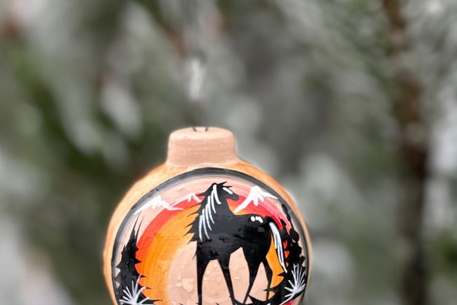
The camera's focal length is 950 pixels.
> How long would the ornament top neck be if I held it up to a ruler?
2 cm.
